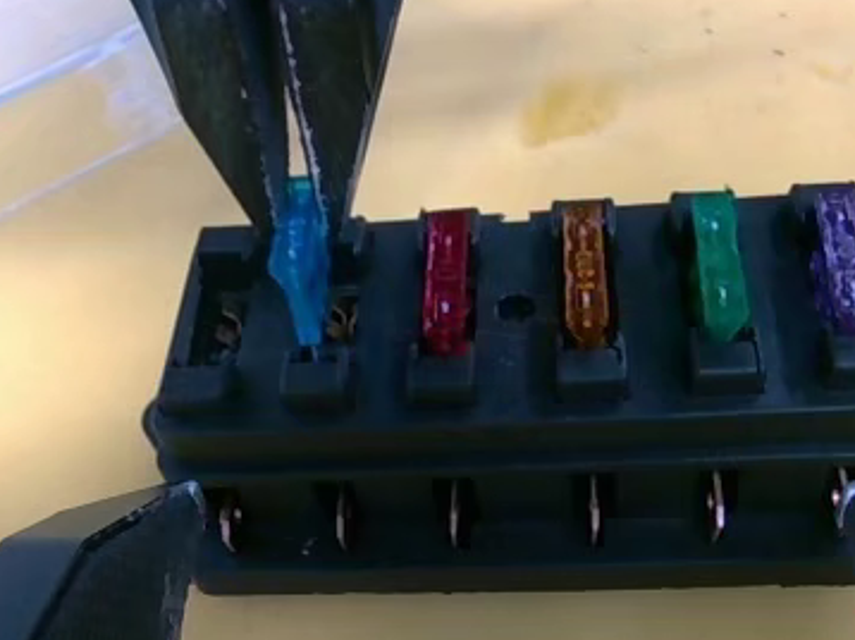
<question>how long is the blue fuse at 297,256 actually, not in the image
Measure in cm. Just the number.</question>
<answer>2.2</answer>
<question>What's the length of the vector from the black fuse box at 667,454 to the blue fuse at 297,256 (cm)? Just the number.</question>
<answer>5.4</answer>
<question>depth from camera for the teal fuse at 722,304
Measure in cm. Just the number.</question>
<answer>11.8</answer>
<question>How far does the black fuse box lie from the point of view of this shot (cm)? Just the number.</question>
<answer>12.0</answer>
